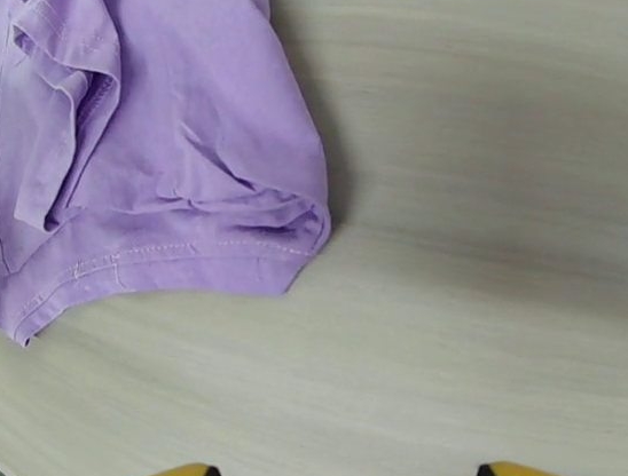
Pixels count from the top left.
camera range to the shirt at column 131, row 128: 0.22 meters
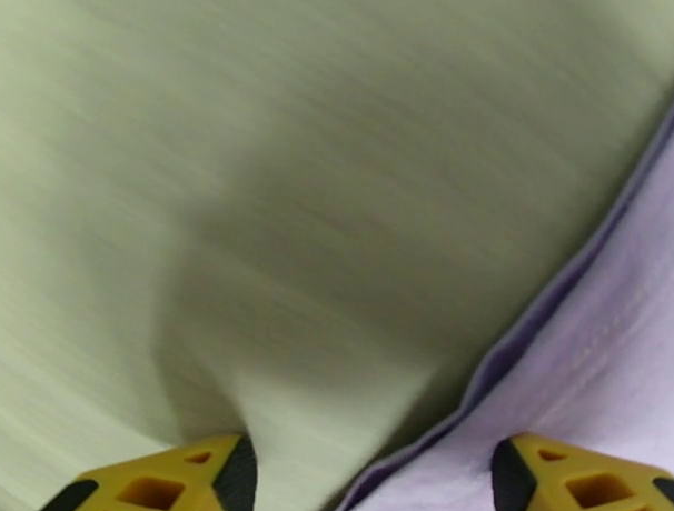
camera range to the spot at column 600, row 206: 0.06 meters
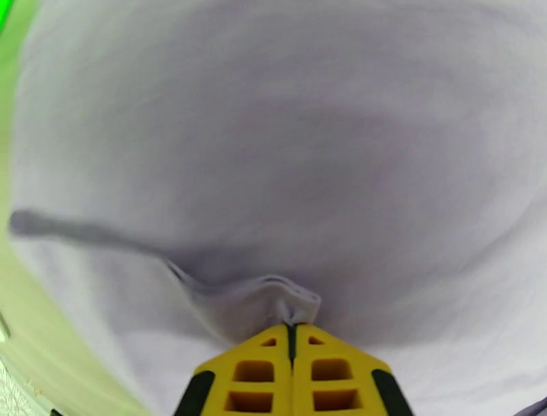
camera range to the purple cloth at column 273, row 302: 0.09 meters
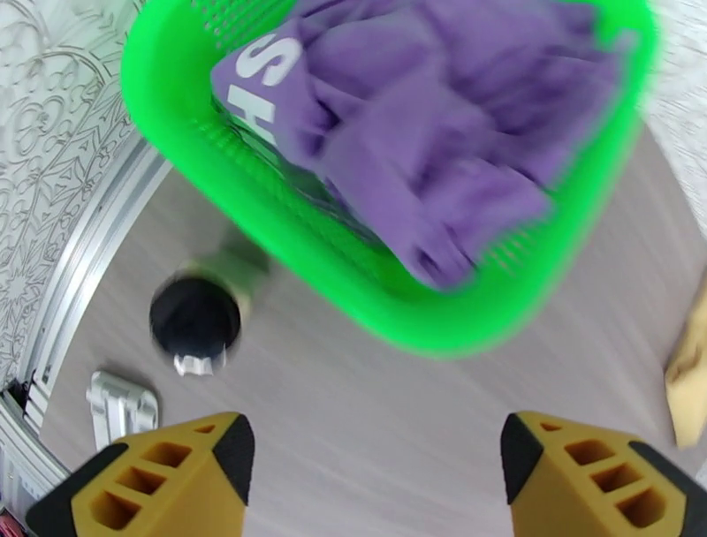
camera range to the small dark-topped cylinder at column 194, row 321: 0.14 meters
